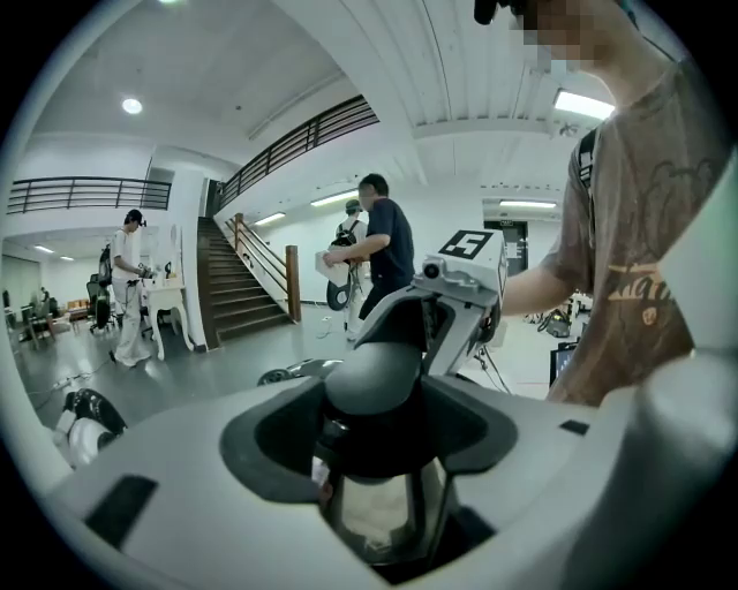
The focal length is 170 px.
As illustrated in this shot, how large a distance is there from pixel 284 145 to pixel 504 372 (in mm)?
5118

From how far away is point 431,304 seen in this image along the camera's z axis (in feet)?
0.59

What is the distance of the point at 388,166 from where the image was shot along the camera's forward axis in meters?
2.53

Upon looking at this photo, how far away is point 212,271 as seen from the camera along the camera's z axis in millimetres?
2542

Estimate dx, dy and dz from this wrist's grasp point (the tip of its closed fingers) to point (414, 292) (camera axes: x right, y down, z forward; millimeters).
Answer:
(43, -55, 84)

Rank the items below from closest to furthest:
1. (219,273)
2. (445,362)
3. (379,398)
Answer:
(379,398) < (445,362) < (219,273)

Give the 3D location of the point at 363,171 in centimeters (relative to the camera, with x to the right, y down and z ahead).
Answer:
(-10.6, -215.8, 267.8)

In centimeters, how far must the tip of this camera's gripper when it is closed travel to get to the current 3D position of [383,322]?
6.7

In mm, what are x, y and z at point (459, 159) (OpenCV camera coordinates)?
(1418, -2123, 2155)

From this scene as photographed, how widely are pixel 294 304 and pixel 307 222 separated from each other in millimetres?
2331

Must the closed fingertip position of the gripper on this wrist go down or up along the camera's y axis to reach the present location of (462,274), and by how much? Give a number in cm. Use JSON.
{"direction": "up", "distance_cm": 7.3}

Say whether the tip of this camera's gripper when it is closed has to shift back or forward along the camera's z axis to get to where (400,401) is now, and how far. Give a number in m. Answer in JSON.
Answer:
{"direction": "back", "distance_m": 0.032}

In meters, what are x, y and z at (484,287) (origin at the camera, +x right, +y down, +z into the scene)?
(0.117, -0.006, 0.158)

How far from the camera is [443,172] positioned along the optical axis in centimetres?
259.4

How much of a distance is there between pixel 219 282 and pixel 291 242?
2236mm

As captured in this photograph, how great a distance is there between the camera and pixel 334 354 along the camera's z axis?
1771 mm

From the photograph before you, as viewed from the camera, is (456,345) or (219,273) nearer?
(456,345)

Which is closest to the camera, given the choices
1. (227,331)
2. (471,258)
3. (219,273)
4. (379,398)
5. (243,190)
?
(379,398)

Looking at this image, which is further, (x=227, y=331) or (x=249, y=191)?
(x=249, y=191)

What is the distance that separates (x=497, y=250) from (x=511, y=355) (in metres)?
2.37

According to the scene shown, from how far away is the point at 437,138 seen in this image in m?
1.54

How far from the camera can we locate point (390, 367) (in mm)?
109

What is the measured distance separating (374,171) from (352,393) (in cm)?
341.6

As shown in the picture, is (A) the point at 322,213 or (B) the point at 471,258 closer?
(B) the point at 471,258

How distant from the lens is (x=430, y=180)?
2753 mm

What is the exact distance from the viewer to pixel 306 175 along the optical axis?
260.8cm

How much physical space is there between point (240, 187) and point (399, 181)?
4.04m
